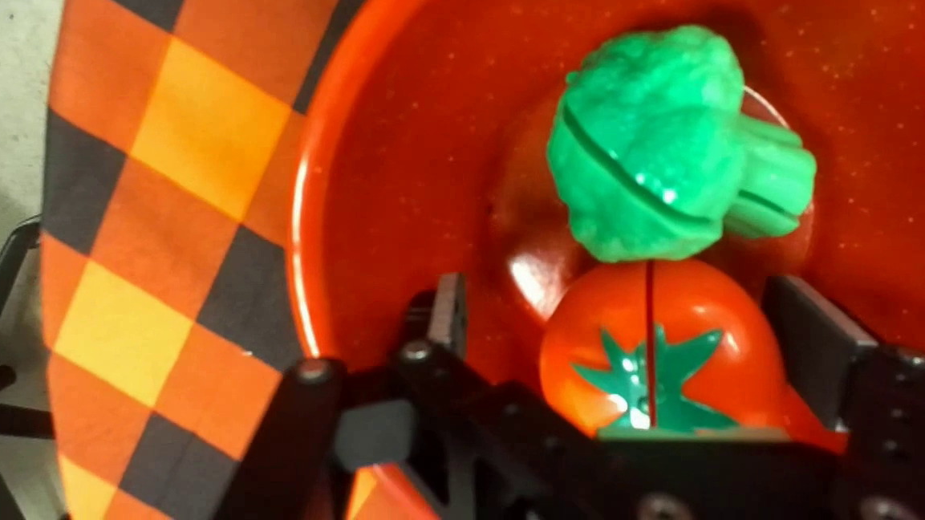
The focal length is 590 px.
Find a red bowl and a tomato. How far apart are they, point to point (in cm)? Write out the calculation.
Red bowl: at (866, 25), depth ≈ 12.6 cm
Tomato: at (703, 378), depth ≈ 13.2 cm
Gap in the image plane ≈ 8.4 cm
Depth gap = 13.2 - 12.6 = 0.6 cm
Distance = √(gap in the image plane² + depth gap²) = √(8.4² + 0.6²) = 8.4 cm
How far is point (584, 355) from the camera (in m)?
0.14
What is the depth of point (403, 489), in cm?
14.7
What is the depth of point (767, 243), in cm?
17.5
